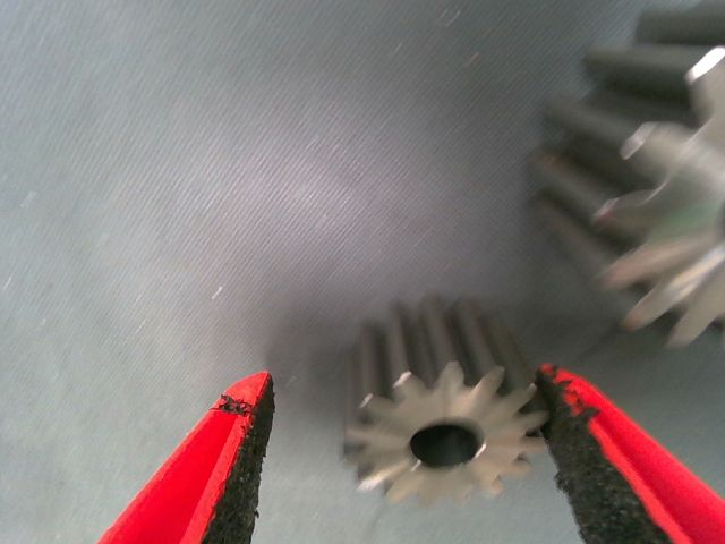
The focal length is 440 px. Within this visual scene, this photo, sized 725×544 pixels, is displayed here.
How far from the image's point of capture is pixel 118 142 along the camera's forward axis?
0.262ft

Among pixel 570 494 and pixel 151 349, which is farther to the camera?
pixel 151 349

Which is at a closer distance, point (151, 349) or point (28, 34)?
point (28, 34)

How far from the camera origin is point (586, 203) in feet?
0.217

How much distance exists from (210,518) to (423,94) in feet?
0.250

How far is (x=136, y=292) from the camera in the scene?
3.75 inches

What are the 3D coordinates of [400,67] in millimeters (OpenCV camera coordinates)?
(6, -35, 78)

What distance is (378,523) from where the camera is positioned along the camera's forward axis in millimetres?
144

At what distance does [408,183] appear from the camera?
0.287ft

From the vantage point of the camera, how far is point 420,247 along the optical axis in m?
0.094

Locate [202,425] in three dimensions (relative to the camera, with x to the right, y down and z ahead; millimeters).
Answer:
(-28, 27, 73)

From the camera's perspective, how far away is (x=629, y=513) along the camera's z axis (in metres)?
0.062

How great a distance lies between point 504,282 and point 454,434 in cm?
3.6

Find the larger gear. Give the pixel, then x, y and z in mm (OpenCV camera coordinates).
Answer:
[646, 204], at (39, -9, 60)

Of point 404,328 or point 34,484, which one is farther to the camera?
point 34,484

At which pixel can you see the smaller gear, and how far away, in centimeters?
[444, 435], 9.5 centimeters

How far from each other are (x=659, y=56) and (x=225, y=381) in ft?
0.354

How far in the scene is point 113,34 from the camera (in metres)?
0.072
